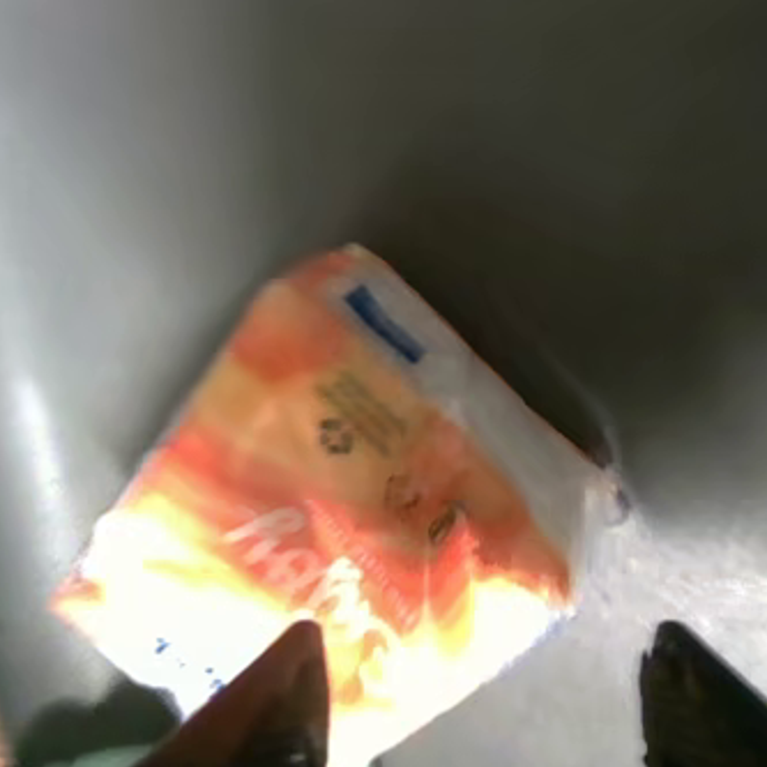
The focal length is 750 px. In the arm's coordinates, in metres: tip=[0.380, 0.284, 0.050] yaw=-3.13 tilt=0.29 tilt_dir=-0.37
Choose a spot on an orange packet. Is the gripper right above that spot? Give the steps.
Orange packet: at (348, 503)
Spot straight below the gripper: (472, 664)
Offset right in the picture ~ -0.016 m
Offset up in the picture ~ 0.020 m
Picture right, in the arm's axes = (cos(yaw), sin(yaw)) = (cos(-3.13), sin(-3.13)) = (-1.000, -0.012)
Picture up, in the arm's axes = (-sin(yaw), cos(yaw)) = (0.012, -1.000)
Move = offset right * picture right + offset up * picture up = -0.016 * (-1.000, -0.012) + 0.020 * (0.012, -1.000) = (0.016, -0.020) m
Target = tip + move = (0.380, 0.284) + (0.016, -0.020) = (0.396, 0.264) m
Distance to move = sqrt(0.016**2 + (-0.020)**2) = 0.026 m
Lined up (within 0.02 m)? 0.026 >= 0.02, so no
